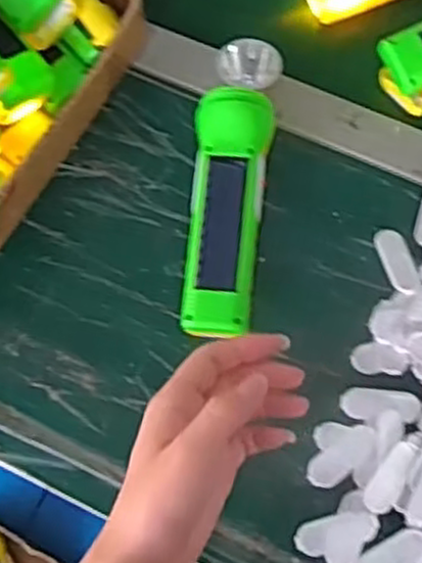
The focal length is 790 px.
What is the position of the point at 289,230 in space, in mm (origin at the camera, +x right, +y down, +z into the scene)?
(55, -35, 544)

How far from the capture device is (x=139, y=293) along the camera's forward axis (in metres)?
0.542

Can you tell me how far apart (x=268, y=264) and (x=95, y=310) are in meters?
0.123

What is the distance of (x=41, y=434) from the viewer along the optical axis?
518 millimetres

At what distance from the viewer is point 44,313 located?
54.8 centimetres

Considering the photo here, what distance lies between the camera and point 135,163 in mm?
577

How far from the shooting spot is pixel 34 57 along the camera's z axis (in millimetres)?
530

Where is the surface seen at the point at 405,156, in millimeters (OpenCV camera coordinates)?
(138, -88, 558)

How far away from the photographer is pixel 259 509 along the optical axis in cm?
48.7

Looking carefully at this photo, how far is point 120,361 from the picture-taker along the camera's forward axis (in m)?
0.529

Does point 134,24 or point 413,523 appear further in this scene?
point 134,24

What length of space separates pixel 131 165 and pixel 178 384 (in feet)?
0.697

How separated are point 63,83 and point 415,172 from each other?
0.254 metres

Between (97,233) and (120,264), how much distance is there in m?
0.030

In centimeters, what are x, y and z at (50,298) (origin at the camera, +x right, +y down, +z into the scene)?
(-11.1, 1.3, 55.1)

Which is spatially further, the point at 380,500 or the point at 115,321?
the point at 115,321

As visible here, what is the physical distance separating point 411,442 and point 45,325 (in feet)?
0.844

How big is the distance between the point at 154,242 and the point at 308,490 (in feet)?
0.656

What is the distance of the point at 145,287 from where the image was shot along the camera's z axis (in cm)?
54.3

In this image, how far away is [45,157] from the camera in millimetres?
531
